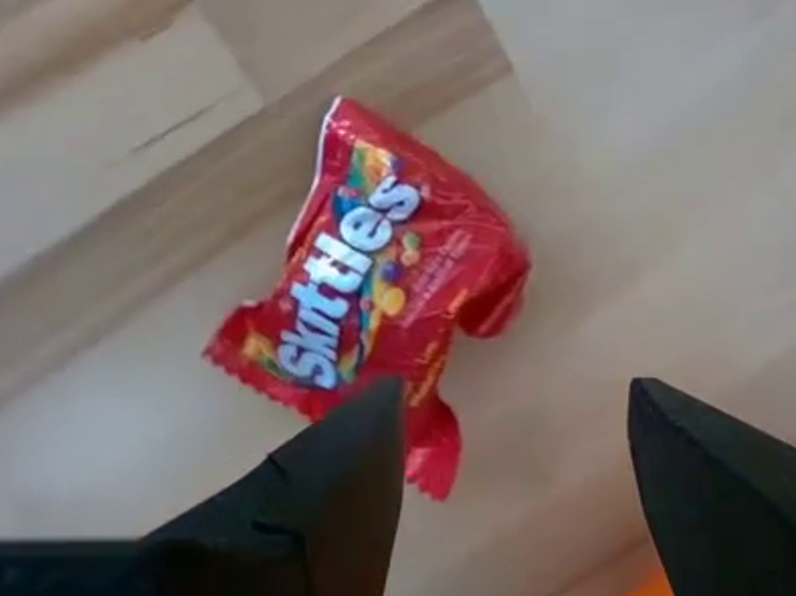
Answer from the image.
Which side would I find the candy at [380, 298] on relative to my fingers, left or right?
left
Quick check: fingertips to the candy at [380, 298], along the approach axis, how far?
1.2 in
